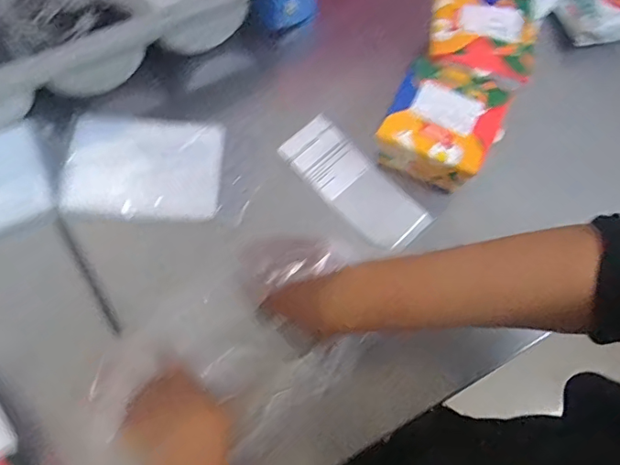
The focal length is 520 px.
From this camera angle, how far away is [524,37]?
0.537 metres

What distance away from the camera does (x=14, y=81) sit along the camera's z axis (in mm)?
513

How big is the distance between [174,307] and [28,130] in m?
0.234

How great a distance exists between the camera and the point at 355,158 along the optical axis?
53.8 centimetres

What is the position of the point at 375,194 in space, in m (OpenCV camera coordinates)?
(0.068, -0.039, 0.535)

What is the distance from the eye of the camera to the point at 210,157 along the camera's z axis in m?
0.529

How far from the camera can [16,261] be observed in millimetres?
488

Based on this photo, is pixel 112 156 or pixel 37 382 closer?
pixel 37 382

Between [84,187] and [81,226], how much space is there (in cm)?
4.0

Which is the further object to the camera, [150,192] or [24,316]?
[150,192]

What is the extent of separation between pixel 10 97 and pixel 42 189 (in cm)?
9.8

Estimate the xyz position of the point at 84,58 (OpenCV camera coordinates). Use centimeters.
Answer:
(-22.5, -17.4, 52.1)

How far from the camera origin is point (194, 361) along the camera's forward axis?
1.614ft

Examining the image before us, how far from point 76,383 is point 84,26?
339 millimetres

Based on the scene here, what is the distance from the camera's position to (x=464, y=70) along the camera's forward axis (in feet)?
1.643

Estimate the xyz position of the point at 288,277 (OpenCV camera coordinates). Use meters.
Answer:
(-0.016, 0.033, 0.376)

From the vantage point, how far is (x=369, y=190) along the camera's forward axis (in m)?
0.535

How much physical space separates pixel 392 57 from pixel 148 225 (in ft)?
1.215

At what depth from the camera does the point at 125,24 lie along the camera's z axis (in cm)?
51.9

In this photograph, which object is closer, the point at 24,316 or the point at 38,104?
the point at 24,316

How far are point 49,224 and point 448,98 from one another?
1.306 feet
